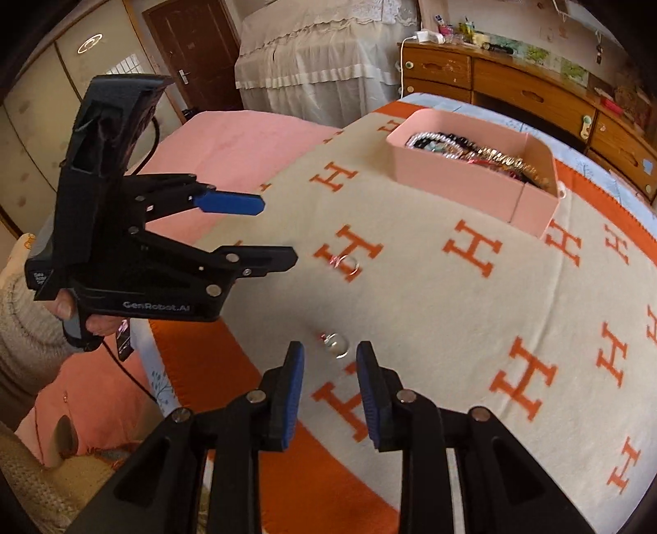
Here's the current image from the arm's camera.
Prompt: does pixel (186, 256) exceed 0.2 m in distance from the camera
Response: No.

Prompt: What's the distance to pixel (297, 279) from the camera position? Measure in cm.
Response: 20.8 cm.

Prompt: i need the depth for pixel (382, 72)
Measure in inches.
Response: 33.6 in.

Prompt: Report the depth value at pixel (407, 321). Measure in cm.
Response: 16.8 cm.

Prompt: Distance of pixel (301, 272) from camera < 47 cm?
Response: Yes.

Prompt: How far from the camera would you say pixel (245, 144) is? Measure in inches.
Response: 27.6 in.

